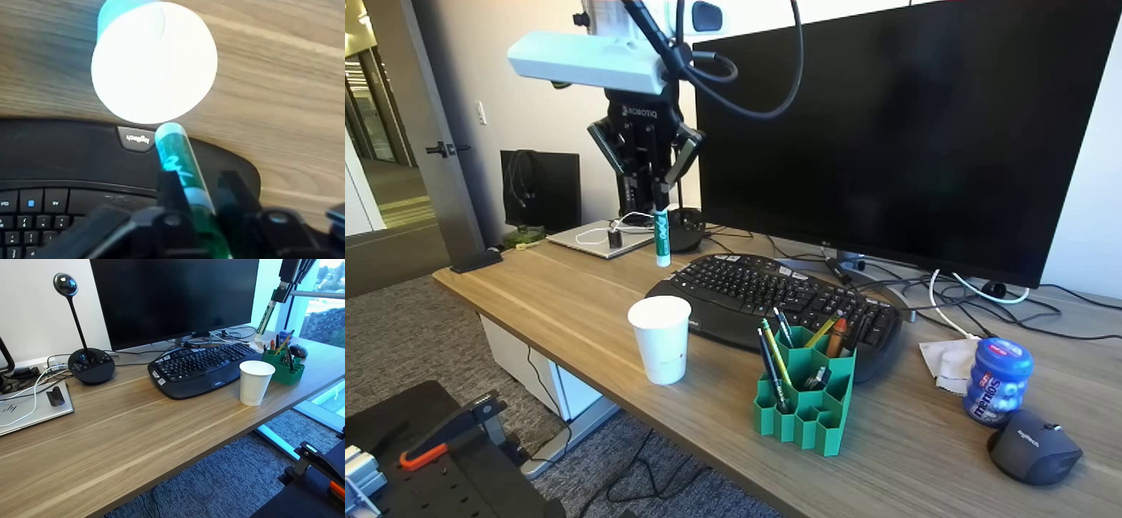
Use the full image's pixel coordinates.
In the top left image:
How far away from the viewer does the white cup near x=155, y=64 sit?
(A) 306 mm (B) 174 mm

(A) 306 mm

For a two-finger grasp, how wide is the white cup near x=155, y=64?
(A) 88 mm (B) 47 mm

(A) 88 mm

